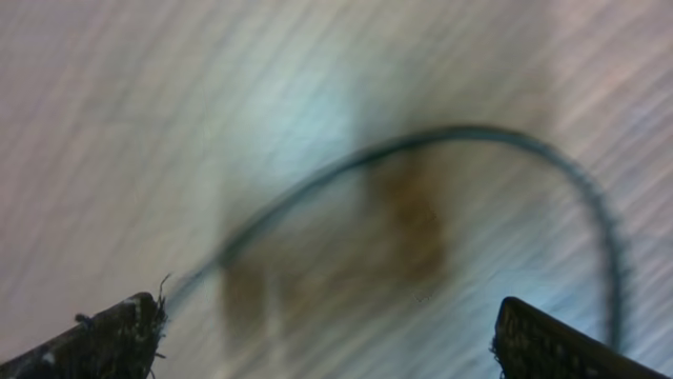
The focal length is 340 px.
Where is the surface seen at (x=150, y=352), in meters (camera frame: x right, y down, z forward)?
(-0.049, 0.044, 0.091)

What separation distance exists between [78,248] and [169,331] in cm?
5.2

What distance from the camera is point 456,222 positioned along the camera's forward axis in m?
0.120

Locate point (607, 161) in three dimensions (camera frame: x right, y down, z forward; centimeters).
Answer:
(9.0, -0.9, 11.1)

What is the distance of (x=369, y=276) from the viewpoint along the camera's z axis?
12.6 centimetres

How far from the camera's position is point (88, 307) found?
0.144 meters

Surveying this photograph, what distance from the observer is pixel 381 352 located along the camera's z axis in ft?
0.421

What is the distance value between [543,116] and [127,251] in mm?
163

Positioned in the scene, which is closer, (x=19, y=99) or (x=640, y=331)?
(x=640, y=331)

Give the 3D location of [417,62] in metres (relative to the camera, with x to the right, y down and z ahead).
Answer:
(0.029, -0.042, 0.116)

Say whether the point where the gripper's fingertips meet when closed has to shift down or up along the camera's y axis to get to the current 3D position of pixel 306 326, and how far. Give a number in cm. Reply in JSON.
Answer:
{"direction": "down", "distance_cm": 1.9}

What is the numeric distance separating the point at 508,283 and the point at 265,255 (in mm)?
89

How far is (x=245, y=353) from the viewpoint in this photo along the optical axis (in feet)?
0.446

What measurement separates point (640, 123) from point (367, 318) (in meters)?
0.112

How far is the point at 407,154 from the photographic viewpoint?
119mm

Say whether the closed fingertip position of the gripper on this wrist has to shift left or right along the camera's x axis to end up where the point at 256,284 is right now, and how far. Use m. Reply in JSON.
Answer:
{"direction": "left", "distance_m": 0.030}

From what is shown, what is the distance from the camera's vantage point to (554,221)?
0.115 meters

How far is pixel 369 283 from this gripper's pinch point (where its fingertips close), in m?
0.034

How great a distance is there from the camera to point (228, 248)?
0.132 m

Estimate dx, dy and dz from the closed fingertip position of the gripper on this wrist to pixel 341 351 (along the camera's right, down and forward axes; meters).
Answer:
(0.003, 0.028, 0.036)

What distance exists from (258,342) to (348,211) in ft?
0.212

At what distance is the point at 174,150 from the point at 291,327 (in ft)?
0.270

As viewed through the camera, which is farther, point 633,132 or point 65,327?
point 65,327

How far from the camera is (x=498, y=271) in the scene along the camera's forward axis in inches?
4.70
